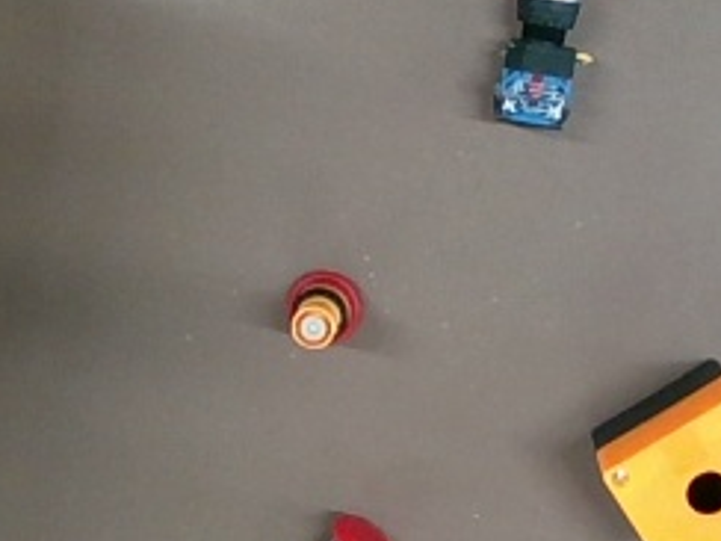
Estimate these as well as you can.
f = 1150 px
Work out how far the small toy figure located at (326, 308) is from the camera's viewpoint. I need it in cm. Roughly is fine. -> 56 cm
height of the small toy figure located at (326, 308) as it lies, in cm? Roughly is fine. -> 4 cm
